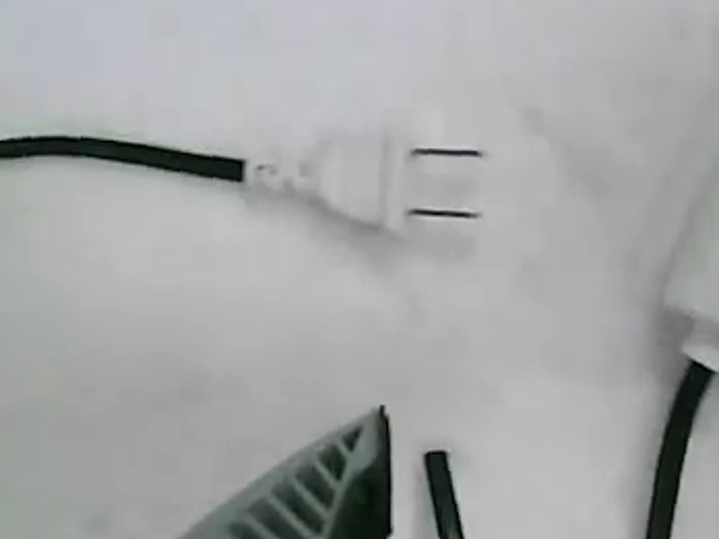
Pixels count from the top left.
i need the depth for the loose plug at (372, 176)
No need to be exact. I'd estimate 20 cm.
If I'm looking through this camera, how far away is pixel (211, 162)? No need to be exact. Approximately 21 cm.
Camera-to-pixel (484, 288) range? No need to be exact. Looks like 20 cm.
Estimate the distance between the camera and pixel (211, 23). No need to be exact. About 22 cm.
